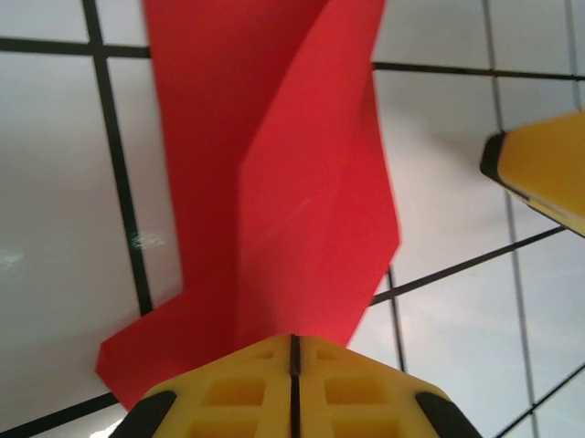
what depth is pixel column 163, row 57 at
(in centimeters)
11.2 centimeters

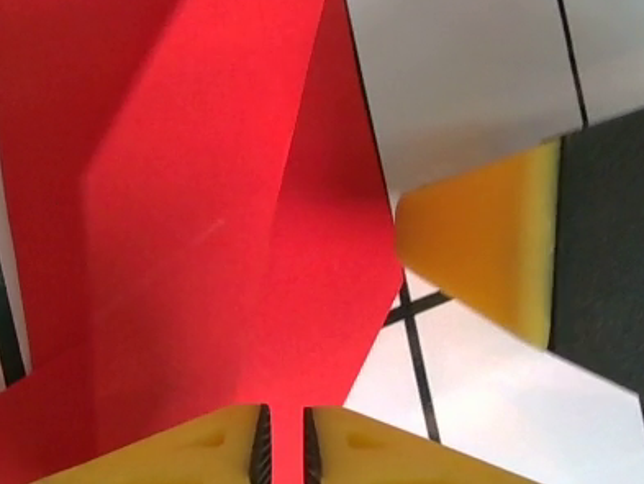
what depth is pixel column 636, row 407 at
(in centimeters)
24.2 centimeters

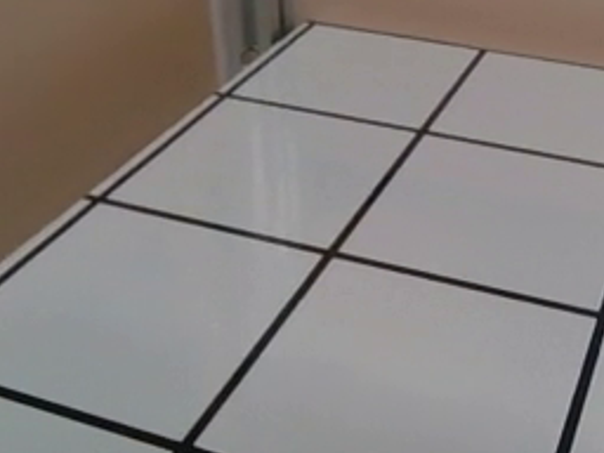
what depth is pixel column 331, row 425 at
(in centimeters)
27.2 centimeters

